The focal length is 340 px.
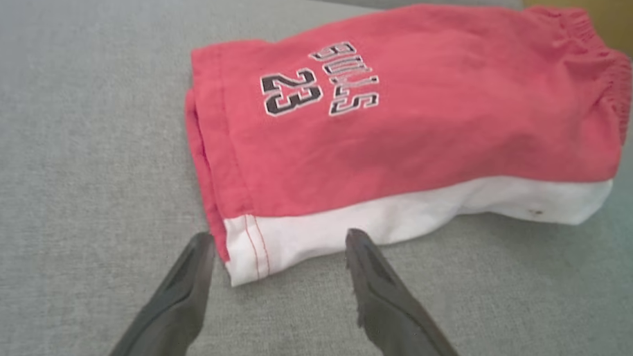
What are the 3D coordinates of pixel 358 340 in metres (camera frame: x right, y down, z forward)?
(0.019, 0.072, 0.147)

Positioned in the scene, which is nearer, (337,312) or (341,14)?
(337,312)

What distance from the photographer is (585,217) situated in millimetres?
186

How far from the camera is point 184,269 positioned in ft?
0.276

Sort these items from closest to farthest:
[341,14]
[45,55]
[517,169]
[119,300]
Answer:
[119,300] → [517,169] → [45,55] → [341,14]

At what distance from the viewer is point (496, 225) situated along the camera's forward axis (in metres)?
0.211

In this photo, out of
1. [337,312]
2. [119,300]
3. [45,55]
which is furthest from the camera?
[45,55]

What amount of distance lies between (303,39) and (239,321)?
0.169m

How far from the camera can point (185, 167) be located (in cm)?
17.5

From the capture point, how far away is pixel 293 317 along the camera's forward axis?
0.474 ft

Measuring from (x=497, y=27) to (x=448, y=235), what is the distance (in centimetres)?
14.8

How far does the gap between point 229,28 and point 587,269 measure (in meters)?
0.299

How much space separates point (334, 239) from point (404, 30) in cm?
14.4

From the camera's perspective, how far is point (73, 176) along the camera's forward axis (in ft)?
0.505

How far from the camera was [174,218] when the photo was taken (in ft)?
0.509

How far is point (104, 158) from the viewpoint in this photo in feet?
0.541

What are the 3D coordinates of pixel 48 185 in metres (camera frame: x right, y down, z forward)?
(-0.128, 0.003, 0.148)

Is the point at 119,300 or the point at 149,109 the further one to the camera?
the point at 149,109

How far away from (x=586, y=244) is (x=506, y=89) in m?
0.116

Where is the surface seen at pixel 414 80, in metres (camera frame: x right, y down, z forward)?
(0.051, -0.051, 0.190)

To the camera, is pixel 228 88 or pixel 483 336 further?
pixel 228 88

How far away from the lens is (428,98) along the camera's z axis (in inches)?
7.17

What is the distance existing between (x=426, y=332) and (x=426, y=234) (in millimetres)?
128
